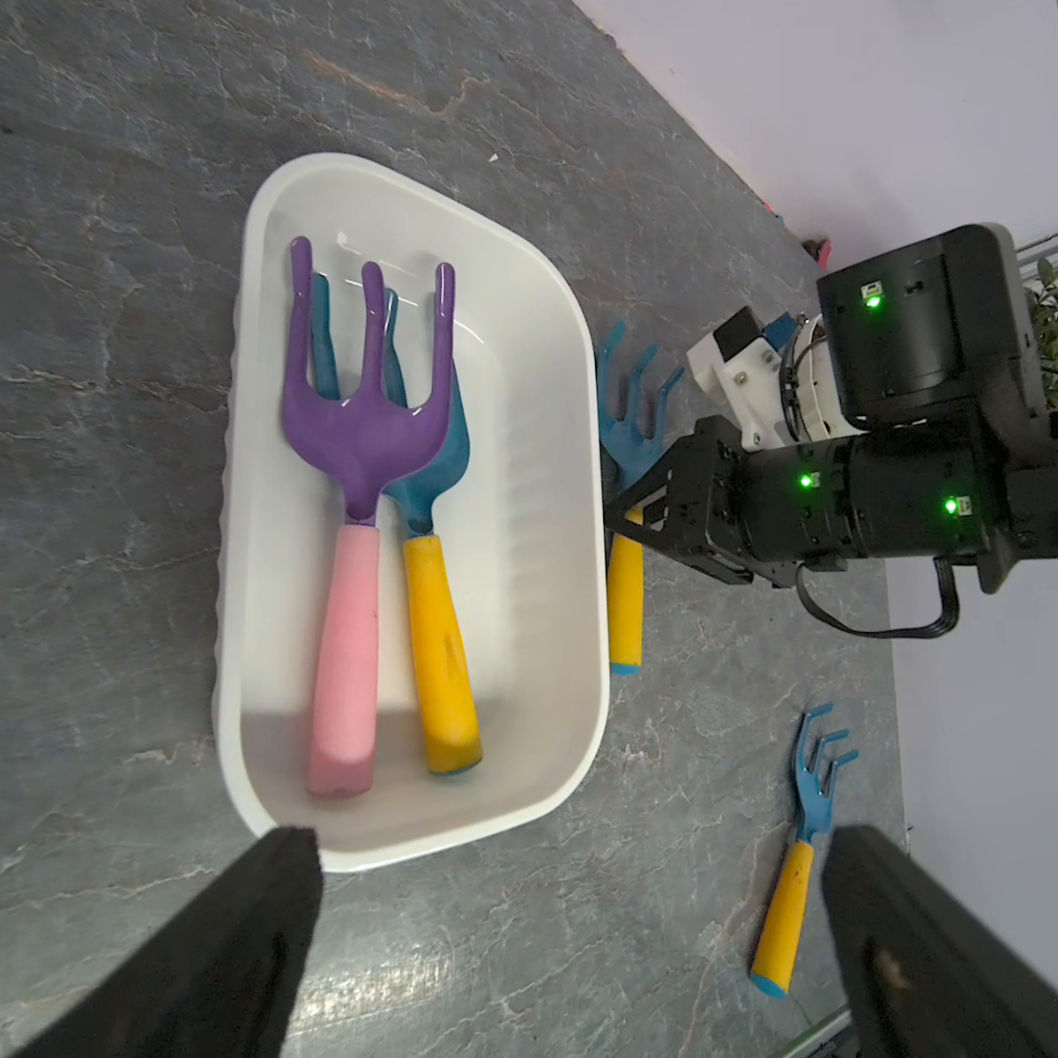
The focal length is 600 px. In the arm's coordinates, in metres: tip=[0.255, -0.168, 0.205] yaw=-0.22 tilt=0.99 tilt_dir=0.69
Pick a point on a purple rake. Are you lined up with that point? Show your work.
Purple rake: pixel (363, 429)
Spot straight below the gripper: (223, 757)
Offset right in the image ≈ 0.031 m
Offset up in the image ≈ 0.126 m
Image right, in the arm's axes = (cos(yaw), sin(yaw)) = (cos(-0.22), sin(-0.22)) = (0.976, -0.218)
Image up, in the arm's axes = (-sin(yaw), cos(yaw)) = (0.218, 0.976)
Move = offset right × image right + offset up × image up = 0.031 × (0.976, -0.218) + 0.126 × (0.218, 0.976) = (0.058, 0.116) m
Target = tip + move = (0.255, -0.168) + (0.058, 0.116) = (0.313, -0.052) m
Distance to move = √(0.058² + 0.116²) = 0.130 m
Lined up (within 0.02 m)? 0.130 ≥ 0.02, so no
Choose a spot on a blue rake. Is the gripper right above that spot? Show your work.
Blue rake: pixel (440, 633)
Spot straight below the gripper: (223, 757)
Offset right in the image ≈ 0.077 m
Offset up in the image ≈ 0.047 m
Image right, in the arm's axes = (cos(yaw), sin(yaw)) = (cos(-0.22), sin(-0.22)) = (0.976, -0.218)
Image up, in the arm's axes = (-sin(yaw), cos(yaw)) = (0.218, 0.976)
Move = offset right × image right + offset up × image up = 0.077 × (0.976, -0.218) + 0.047 × (0.218, 0.976) = (0.085, 0.029) m
Target = tip + move = (0.255, -0.168) + (0.085, 0.029) = (0.340, -0.139) m
Distance to move = √(0.085² + 0.029²) = 0.090 m
Lined up (within 0.02 m)? 0.090 ≥ 0.02, so no
